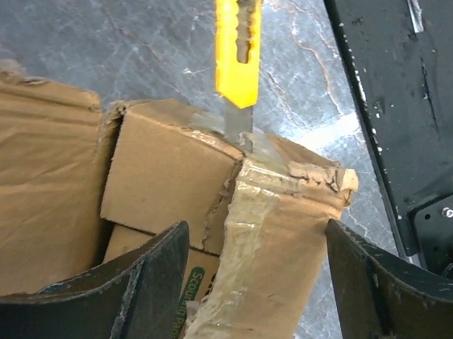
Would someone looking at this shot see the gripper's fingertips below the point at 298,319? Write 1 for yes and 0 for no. 0
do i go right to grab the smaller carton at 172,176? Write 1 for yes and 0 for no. 0
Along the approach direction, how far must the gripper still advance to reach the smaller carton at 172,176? 1.3 cm
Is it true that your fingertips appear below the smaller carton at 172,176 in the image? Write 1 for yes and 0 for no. 1
